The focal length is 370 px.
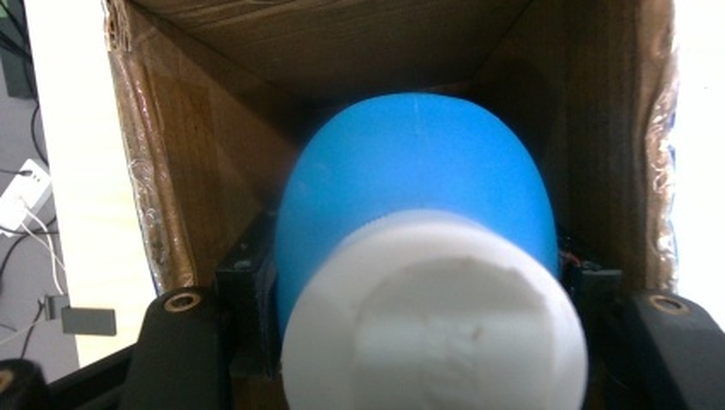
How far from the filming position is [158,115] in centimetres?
7.8

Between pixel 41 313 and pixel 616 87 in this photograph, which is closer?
pixel 616 87

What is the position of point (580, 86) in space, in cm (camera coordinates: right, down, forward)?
(5.1, -2.8, 8.7)

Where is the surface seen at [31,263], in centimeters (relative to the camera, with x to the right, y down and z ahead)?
(-94.2, 16.6, 104.8)

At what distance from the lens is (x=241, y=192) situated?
0.310ft

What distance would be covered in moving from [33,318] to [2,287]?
0.410 feet

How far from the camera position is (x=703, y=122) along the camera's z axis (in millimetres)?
207

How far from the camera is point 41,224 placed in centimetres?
102.0

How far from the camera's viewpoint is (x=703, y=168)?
0.210 meters

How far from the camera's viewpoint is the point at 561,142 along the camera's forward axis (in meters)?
0.092

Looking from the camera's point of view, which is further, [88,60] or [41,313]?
[41,313]

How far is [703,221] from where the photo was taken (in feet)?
0.696

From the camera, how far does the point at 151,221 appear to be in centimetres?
7.7

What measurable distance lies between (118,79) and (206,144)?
2.6cm

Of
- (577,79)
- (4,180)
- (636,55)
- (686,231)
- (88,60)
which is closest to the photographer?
(636,55)

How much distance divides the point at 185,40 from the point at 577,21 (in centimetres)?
9.2

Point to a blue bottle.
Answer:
(411,180)

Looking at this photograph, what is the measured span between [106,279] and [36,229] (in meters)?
1.026

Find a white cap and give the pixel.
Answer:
[436,325]
